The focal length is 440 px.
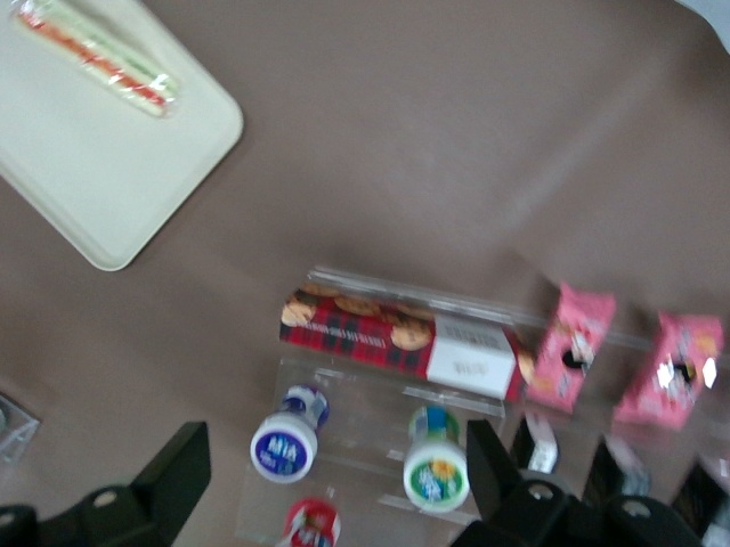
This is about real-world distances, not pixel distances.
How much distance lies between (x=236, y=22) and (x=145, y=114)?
0.148 meters

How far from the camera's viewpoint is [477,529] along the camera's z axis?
0.255 ft

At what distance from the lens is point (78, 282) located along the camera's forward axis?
54.8 centimetres

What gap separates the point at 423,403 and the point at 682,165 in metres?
0.380

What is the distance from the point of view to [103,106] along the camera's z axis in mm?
506

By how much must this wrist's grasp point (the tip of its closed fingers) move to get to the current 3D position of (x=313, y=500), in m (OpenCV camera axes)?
(-0.041, 0.151, 0.238)

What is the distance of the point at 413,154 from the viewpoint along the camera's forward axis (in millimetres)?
483

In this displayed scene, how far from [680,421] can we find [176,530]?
487mm

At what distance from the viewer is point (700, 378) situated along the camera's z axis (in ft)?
1.386

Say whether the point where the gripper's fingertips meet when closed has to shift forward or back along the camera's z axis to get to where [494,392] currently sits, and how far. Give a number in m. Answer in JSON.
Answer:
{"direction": "forward", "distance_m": 0.246}

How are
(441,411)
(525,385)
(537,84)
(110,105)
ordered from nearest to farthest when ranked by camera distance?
(525,385), (441,411), (537,84), (110,105)

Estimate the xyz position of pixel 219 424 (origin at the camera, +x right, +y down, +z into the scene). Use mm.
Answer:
(-192, 193, 559)

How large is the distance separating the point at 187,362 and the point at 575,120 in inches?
20.92

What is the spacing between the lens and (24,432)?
1.935ft

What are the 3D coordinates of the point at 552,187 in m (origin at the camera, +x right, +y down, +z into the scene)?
(0.197, -0.094, 0.473)

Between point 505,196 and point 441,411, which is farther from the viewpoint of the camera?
point 505,196

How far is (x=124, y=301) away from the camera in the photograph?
21.49 inches

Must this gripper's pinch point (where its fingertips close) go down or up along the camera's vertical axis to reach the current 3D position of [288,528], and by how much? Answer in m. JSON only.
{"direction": "down", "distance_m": 0.165}

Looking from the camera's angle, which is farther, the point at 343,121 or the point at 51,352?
the point at 51,352

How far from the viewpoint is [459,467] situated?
353mm

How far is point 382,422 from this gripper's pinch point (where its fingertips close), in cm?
39.3

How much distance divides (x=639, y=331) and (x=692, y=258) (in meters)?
0.096

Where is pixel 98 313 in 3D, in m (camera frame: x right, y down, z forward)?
(-0.344, 0.051, 0.553)

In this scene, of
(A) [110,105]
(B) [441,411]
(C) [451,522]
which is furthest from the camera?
(C) [451,522]

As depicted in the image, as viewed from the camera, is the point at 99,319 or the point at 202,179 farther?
the point at 99,319

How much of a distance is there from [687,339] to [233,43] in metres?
0.562

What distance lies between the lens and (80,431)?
0.583 metres
